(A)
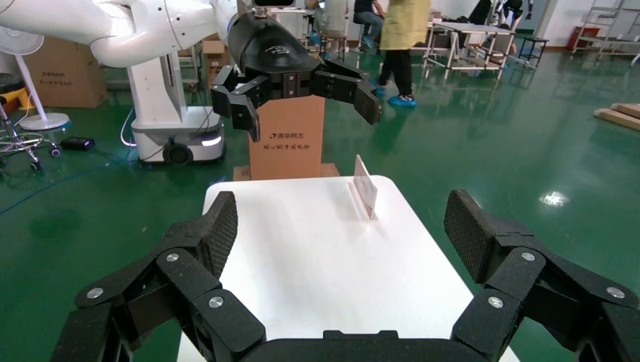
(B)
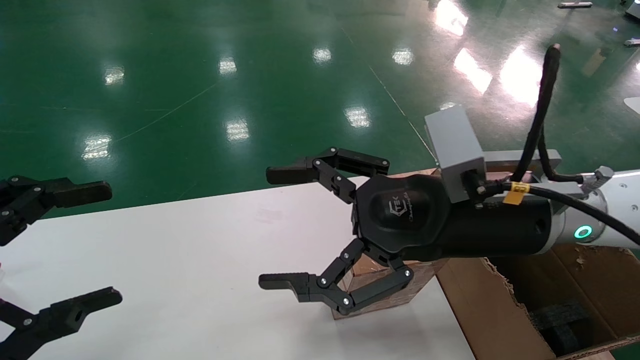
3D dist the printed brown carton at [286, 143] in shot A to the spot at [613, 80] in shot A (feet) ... 15.7
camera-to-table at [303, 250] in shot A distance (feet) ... 2.4
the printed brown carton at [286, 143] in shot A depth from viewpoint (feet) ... 5.3
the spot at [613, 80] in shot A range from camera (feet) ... 13.7
